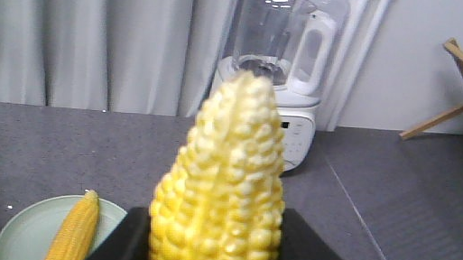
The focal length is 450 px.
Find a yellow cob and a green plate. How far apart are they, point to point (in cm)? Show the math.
Yellow cob: at (217, 206), depth ≈ 10.4 cm
Green plate: at (23, 242), depth ≈ 64.4 cm
Difference in the image plane ≈ 31.2 cm
Depth difference = 64.4 - 10.4 = 54.0 cm
Distance = sqrt(difference in the image plane^2 + depth difference^2) = sqrt(31.2^2 + 54.0^2) = 62.4 cm
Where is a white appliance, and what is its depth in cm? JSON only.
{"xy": [290, 14], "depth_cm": 76.8}
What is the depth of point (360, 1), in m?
0.919
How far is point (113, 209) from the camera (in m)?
0.707
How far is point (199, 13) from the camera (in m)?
0.904
